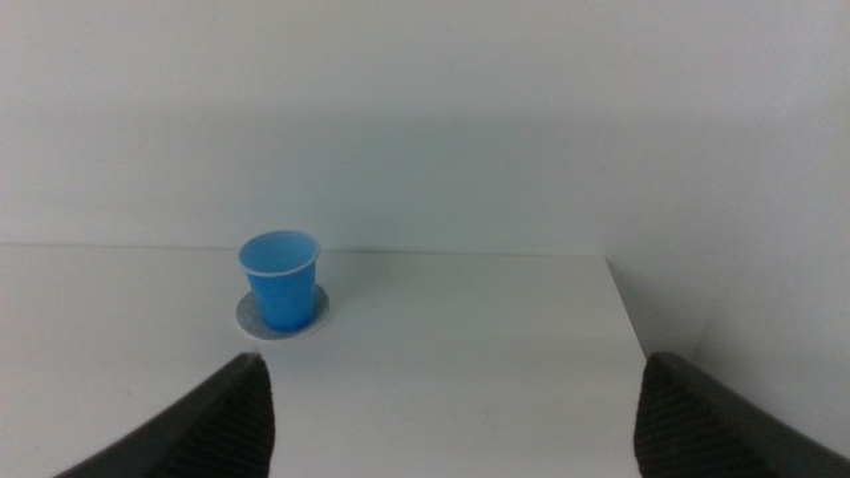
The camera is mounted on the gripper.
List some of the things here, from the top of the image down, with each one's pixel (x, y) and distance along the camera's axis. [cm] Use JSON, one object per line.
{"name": "blue plastic cup", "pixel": [280, 266], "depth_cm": 56.6}
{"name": "gray round coaster", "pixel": [249, 318], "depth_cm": 59.7}

